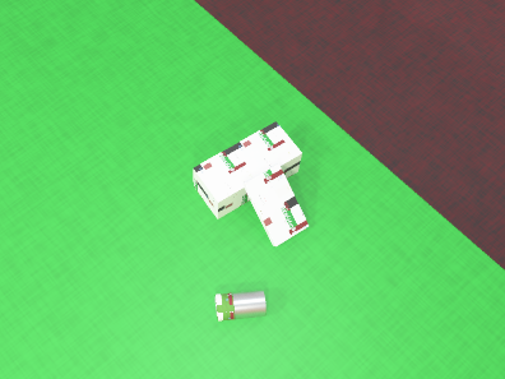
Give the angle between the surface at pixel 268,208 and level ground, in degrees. 36 degrees
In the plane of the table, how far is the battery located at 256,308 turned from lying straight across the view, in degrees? 8 degrees
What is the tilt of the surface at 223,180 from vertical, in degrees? 90 degrees
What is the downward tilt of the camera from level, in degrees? 62 degrees
